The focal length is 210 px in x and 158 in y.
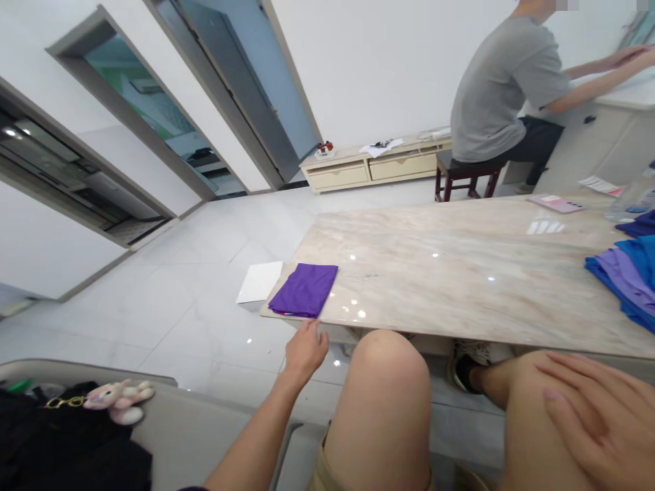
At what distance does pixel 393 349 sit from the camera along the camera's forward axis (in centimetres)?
30.9

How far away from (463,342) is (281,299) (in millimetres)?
595

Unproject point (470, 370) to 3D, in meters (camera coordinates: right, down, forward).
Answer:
(0.382, 0.443, 0.556)

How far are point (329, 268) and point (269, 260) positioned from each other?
1.030 metres

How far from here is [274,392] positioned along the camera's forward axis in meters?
0.375

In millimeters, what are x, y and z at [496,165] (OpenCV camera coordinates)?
(894, -561, 1109)

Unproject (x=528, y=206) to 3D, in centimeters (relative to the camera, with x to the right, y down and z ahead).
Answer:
(73.0, -19.1, 76.1)

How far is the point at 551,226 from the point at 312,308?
79.9 cm

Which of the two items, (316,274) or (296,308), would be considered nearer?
(296,308)

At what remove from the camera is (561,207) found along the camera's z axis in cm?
70.2

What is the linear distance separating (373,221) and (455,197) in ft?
4.232

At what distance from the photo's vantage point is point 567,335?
413 millimetres

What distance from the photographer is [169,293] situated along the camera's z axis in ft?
5.452

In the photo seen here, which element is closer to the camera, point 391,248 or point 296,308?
point 296,308

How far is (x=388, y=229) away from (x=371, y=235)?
0.075 m

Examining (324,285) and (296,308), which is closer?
(296,308)

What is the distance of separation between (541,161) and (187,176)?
12.399 feet

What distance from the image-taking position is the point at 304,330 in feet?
1.683

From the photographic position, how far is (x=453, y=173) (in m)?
1.166

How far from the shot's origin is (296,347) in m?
0.457

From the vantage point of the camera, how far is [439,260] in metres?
0.643
